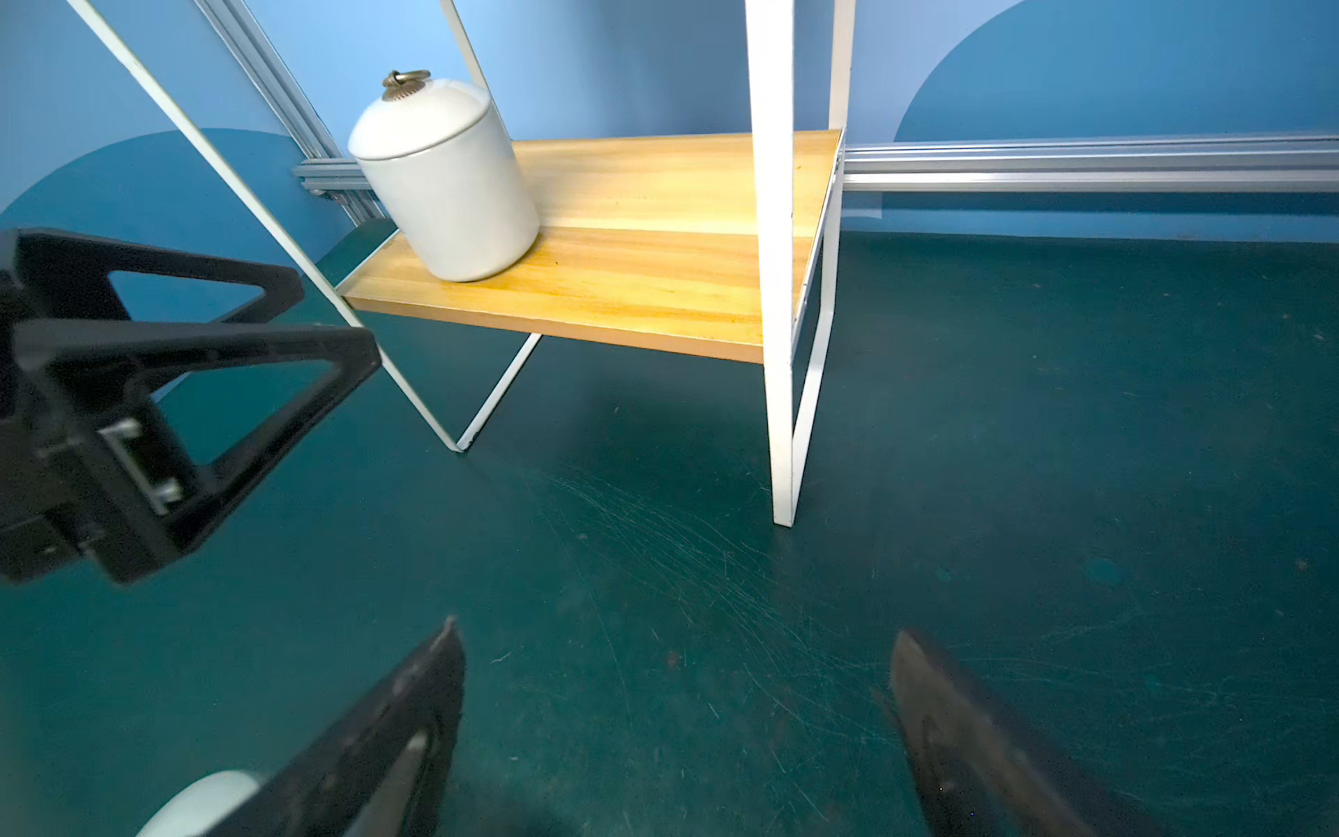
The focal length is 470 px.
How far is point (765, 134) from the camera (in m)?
0.14
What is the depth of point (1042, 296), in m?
0.43
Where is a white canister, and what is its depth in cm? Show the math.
Position in the image: (429, 146)
Edge pixels: (386, 208), (506, 134)
Apparent span = √((506 − 386)² + (208 − 134)²) = 141 px
Physical span ≈ 7.4 cm
Distance from the camera = focal length × physical span / apparent span = 470 × 7.4 / 141 = 24.7 cm
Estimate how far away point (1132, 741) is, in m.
0.23
